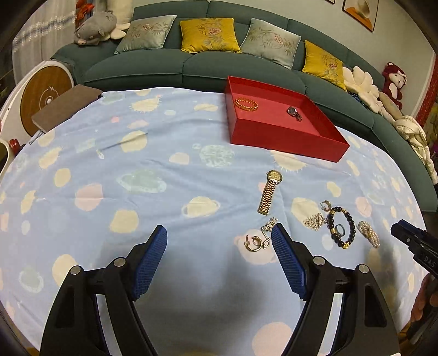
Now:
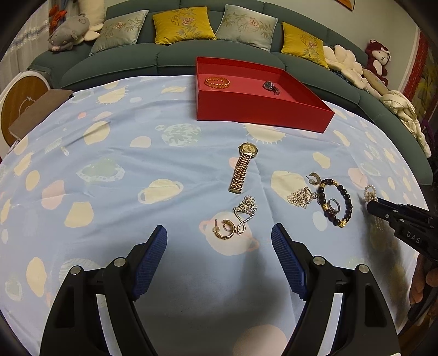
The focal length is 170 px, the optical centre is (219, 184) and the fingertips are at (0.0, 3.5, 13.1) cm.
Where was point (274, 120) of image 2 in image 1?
[296, 149]
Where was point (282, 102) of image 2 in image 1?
[305, 135]
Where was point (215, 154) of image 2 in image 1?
[246, 178]
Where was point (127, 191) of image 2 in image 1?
[171, 204]
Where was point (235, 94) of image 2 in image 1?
[265, 125]
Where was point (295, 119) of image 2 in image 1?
[315, 150]
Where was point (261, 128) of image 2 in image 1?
[286, 157]
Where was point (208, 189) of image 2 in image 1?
[241, 209]
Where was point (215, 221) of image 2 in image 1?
[246, 236]
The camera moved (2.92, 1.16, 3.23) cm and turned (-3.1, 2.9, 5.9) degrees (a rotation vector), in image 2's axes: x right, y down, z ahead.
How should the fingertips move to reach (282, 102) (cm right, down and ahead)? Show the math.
In image 1: (305, 135)
Lens distortion: too large to triangulate
Depth ≈ 21.9 cm
Right of the camera ≈ 9.3 cm
Down from the camera ≈ -12.0 cm
Offset = (right, down, depth) - fingertips = (9.3, -12.0, 21.9) - (0.0, 3.5, 13.1) = (9.3, -15.5, 8.8) cm
Would the fingertips close on that exact spot? no
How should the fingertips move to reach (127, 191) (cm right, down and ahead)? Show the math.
In image 1: (171, 204)
Lens distortion: too large to triangulate
Depth ≈ 15.3 cm
Right of the camera ≈ -9.3 cm
Down from the camera ≈ 0.7 cm
Offset = (right, down, depth) - fingertips = (-9.3, 0.7, 15.3) - (0.0, 3.5, 13.1) = (-9.3, -2.8, 2.2) cm
Would the fingertips close on that exact spot? no
